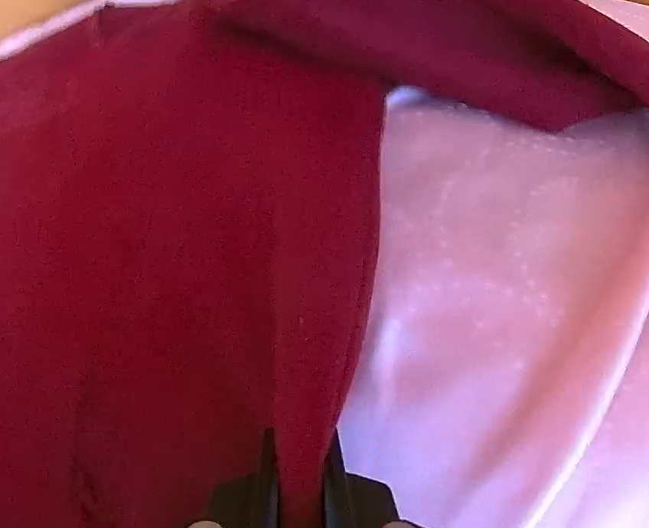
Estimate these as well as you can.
I'd like to know which is nearer the camera: pixel column 166, row 458 or the red sweater at column 79, row 291. Tell me briefly. Answer: Should be pixel column 166, row 458.
In terms of distance from the camera, does pixel column 483, row 444 exceed pixel column 360, row 96? Write 1 for yes and 0 for no. Answer: 0
the depth at pixel column 425, row 129? Use centimetres. Tell me briefly. Answer: 23.6 cm from the camera.
